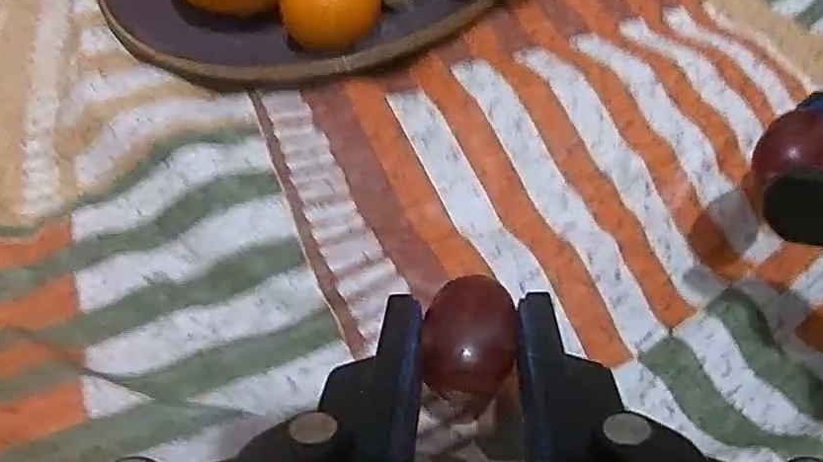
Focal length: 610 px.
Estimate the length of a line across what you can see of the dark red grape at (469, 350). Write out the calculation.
Actual span ≈ 2.8 cm
Edges: (468, 411), (472, 274)
Span in pixels = √((472 − 468)² + (411 − 274)²) = 137 px
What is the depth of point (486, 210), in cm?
17.5
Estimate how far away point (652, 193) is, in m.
0.180
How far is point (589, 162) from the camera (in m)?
0.185
